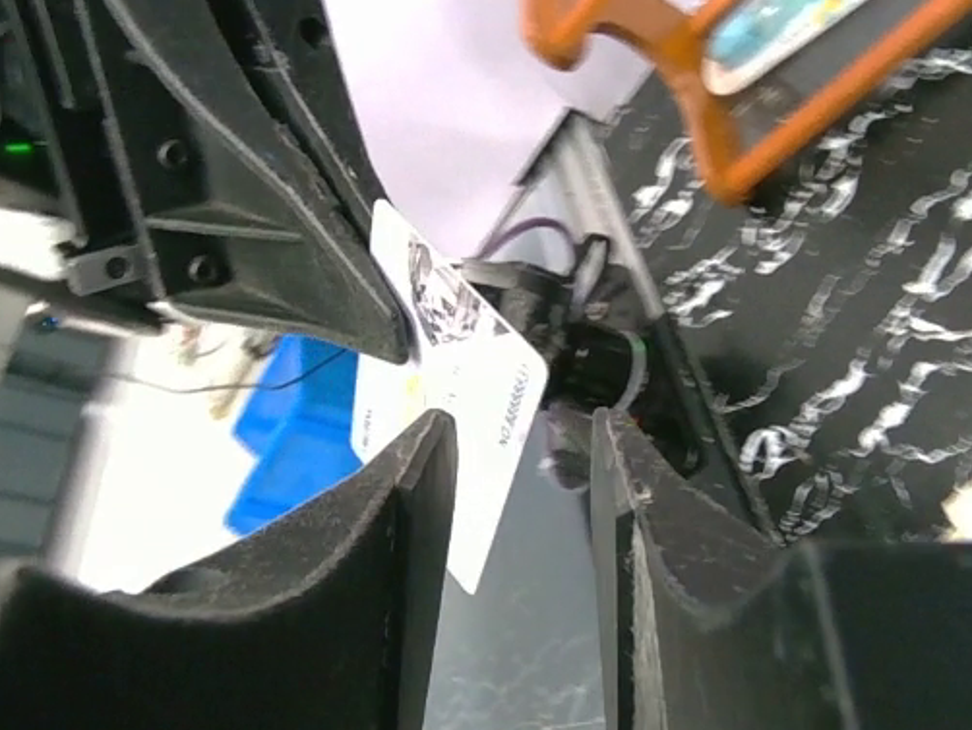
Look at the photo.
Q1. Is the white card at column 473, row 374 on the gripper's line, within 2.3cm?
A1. yes

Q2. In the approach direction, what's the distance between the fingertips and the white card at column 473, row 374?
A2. roughly 1.5cm

